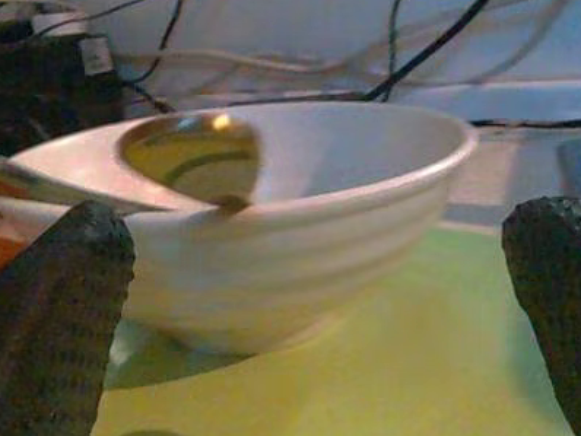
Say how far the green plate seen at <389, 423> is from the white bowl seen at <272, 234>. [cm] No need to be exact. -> 6 centimeters
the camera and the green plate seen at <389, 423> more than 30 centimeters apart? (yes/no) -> no
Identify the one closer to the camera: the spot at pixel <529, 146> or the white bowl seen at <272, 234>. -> the white bowl seen at <272, 234>
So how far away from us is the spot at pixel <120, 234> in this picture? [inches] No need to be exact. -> 4 inches
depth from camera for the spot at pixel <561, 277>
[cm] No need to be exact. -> 8 centimeters
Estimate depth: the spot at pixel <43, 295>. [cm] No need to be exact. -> 7 centimeters
